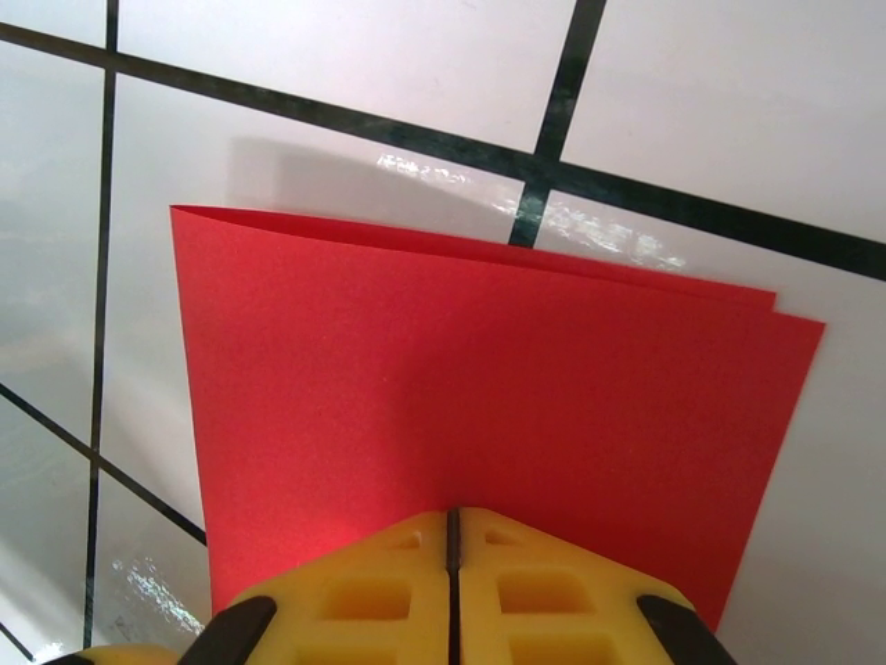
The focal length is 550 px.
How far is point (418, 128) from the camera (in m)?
0.085
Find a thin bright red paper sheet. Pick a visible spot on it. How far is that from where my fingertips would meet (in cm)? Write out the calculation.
Where the fingertips would meet: pixel (454, 540), depth ≈ 9.3 cm
Thin bright red paper sheet: pixel (385, 374), depth ≈ 8.9 cm
Forward = object depth - fingertip depth = 8.9 - 9.3 = -0.4 cm
Right of the fingertips ≈ -1.1 cm
Down from the fingertips ≈ -2.8 cm
Distance = sqrt(forward^2 + right^2 + down^2) = sqrt((-0.4)^2 + (-1.1)^2 + (-2.8)^2) = 3.0 cm
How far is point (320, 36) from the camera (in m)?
0.090
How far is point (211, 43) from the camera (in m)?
0.101
